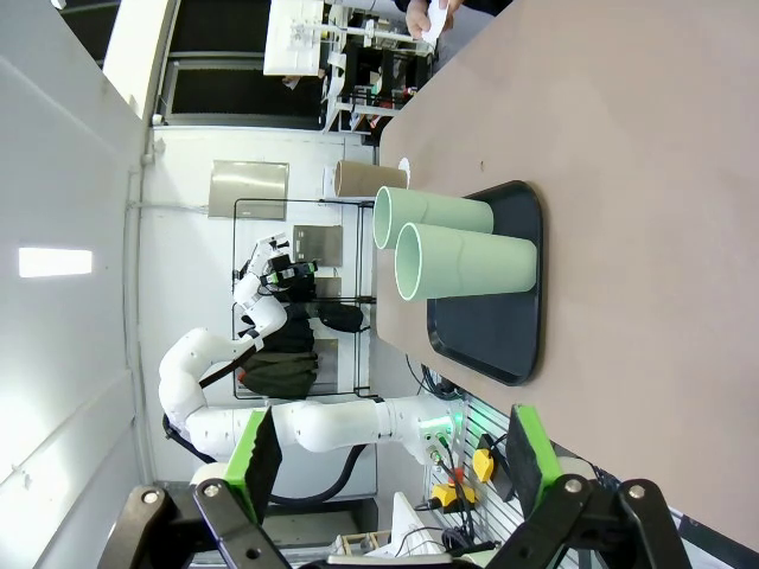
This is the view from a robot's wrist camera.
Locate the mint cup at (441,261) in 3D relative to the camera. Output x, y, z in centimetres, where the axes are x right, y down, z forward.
6.2, -4.1, 44.5

